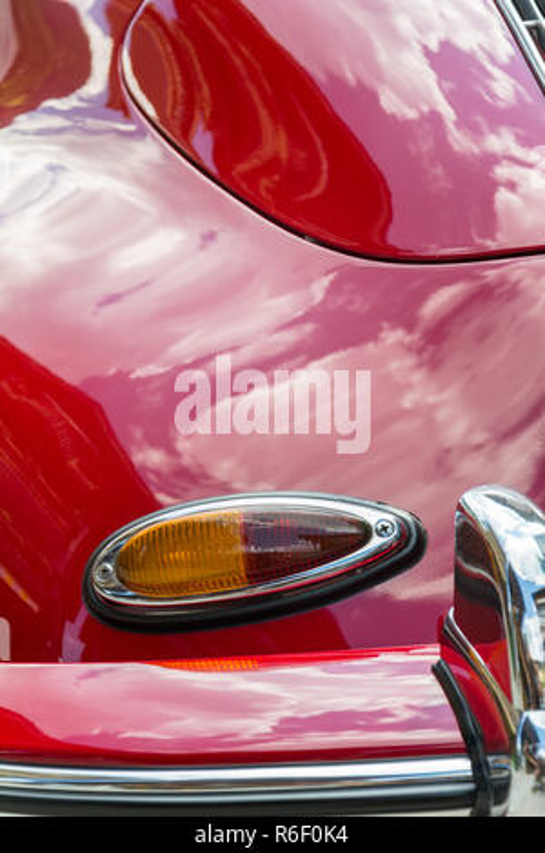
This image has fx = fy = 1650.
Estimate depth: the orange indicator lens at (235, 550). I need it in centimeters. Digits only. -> 75.7
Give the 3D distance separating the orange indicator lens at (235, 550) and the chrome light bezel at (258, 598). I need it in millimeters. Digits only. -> 24
